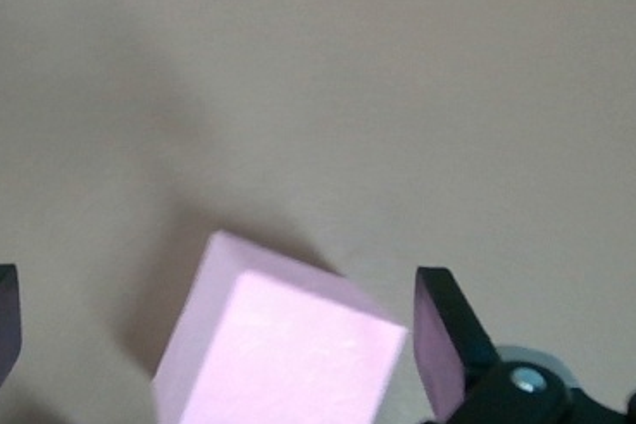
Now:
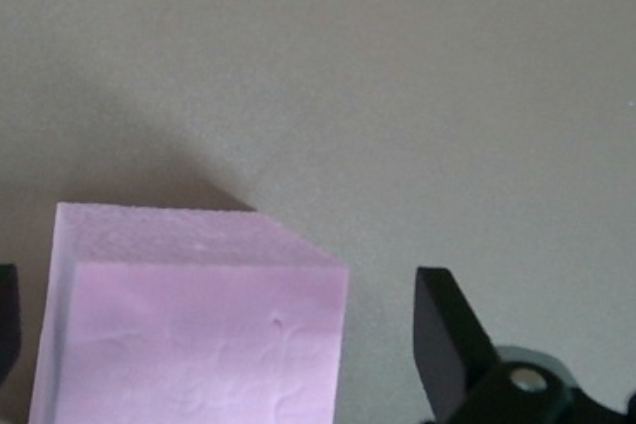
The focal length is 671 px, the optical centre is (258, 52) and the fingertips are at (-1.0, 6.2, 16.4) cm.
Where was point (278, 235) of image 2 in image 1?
[359, 295]
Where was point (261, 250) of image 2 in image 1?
[349, 301]
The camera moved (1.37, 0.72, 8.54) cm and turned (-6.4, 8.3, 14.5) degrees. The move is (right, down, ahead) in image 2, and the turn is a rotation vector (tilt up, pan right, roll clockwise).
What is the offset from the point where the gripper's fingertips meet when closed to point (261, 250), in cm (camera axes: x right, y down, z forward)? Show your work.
In image 1: (349, 301)
Lens distortion: small
Without the rotation = (349, 301) rotated by (6.4, -8.3, -14.5) degrees = (298, 199)
Parallax in y = 199 - 250 = -51 px
Pixels from centre = 199 - 52 = 147 px
Depth = (focal length * move down - pixels from centre * move ahead) / parallax = (671 * 0.72 - 147 * 8.54) / (-51) = (483.12 - 1255.38) / (-51) = -772.26 / (-51) = 15.1 cm
Right of the camera = (x - centre x) * depth / focal length = (261 - 258) * 15.1 / 671 = 0.1 cm
Down from the camera = (y - centre y) * depth / focal length = (250 - 52) * 15.1 / 671 = 4.5 cm
From the fingertips = (right, down, depth) - fingertips = (0.1, 4.5, 15.1) - (-1.0, 6.2, 16.4) = (1.1, -1.7, -1.3) cm
Between the fingers? maybe
